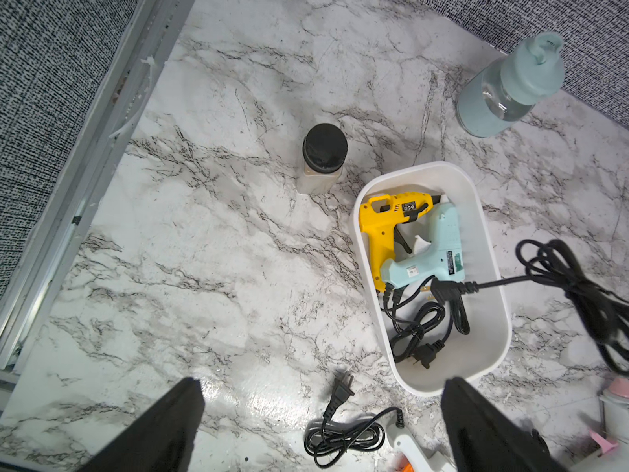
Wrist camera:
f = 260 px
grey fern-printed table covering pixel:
Grey fern-printed table covering not visible.
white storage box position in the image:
(467, 364)
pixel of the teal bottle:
(512, 85)
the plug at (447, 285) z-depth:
12.6 inches.
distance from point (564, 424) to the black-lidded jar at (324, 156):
20.7 inches.
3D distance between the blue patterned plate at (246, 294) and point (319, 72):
Can't see any blue patterned plate.
